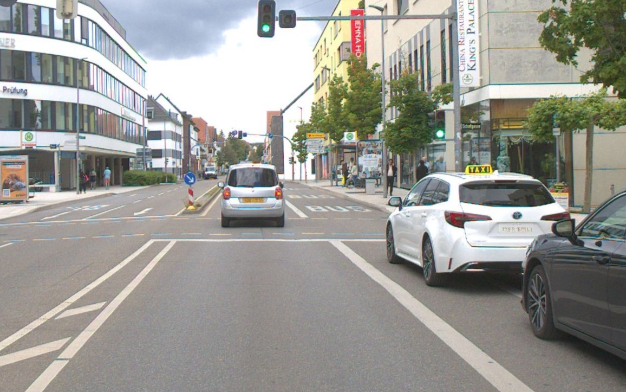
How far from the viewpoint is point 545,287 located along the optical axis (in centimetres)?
823

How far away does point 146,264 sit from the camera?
1372 centimetres

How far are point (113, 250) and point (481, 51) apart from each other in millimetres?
19913

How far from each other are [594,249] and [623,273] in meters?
0.70

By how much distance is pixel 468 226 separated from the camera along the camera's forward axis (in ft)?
35.5

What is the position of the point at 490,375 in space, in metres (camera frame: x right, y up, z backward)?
(1.31, -1.27, -6.63)

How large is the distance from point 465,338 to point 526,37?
994 inches

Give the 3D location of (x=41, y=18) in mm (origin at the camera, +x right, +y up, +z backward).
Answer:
(-22171, 13784, -70035)

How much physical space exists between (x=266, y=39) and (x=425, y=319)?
1718 cm

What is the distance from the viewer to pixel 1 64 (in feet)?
237

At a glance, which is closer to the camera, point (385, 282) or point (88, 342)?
point (88, 342)

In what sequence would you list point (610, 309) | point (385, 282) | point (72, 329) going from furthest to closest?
point (385, 282) > point (72, 329) > point (610, 309)

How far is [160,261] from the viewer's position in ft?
46.2

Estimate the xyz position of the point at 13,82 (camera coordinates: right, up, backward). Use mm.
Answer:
(-23671, 8508, -67748)

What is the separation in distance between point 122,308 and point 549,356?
4.46 meters

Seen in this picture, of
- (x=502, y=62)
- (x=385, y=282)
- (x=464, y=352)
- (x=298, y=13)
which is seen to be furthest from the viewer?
(x=502, y=62)

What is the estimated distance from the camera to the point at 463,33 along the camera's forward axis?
3235 centimetres

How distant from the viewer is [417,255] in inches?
496

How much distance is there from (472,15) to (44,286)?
2423cm

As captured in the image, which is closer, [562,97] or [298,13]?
[298,13]

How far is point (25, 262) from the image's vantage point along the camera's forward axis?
1479 centimetres

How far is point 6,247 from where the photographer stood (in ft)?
60.0

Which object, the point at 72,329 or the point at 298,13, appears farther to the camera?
the point at 298,13
